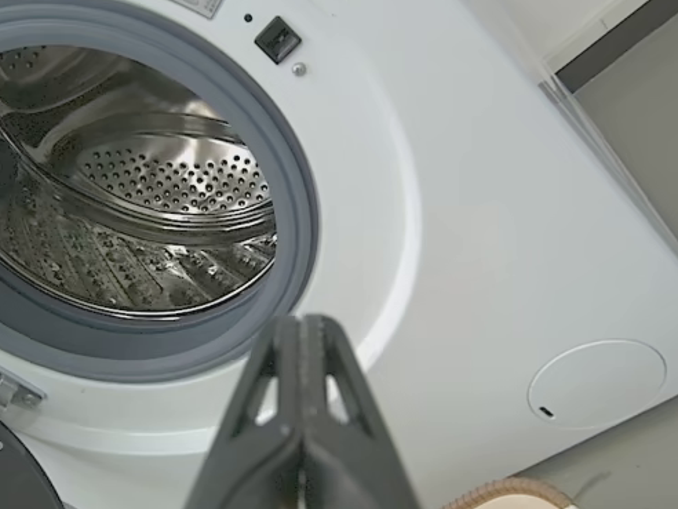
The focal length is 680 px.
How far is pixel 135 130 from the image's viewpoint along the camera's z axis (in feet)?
2.86

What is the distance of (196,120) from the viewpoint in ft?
2.83

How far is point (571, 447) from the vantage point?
2.235ft

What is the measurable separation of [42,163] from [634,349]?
2.436ft

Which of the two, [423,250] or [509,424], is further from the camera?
[509,424]

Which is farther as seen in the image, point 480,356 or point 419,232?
point 480,356

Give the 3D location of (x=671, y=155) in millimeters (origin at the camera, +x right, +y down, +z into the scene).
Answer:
(387, -115, 839)

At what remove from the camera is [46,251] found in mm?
827

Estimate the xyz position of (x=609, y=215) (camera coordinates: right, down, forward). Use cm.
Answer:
(18.6, -2.6, 49.3)

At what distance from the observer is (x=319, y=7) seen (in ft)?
1.36

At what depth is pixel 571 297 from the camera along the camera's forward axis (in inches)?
21.09

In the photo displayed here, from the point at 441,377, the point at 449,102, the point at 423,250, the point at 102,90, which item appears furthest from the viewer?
the point at 102,90

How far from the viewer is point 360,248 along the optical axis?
526 mm

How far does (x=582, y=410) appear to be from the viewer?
0.61 m

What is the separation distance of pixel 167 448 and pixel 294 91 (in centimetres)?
37.9

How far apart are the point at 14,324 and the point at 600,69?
0.86 m

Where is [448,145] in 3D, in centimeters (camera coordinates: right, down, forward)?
(6.9, -7.0, 45.6)

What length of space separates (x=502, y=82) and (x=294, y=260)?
7.75 inches

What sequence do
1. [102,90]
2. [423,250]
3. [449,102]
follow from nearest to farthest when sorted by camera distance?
[449,102] < [423,250] < [102,90]

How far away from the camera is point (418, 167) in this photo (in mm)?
465

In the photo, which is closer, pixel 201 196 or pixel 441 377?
pixel 441 377

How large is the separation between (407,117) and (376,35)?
5.6 centimetres

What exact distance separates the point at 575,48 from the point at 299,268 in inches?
26.60
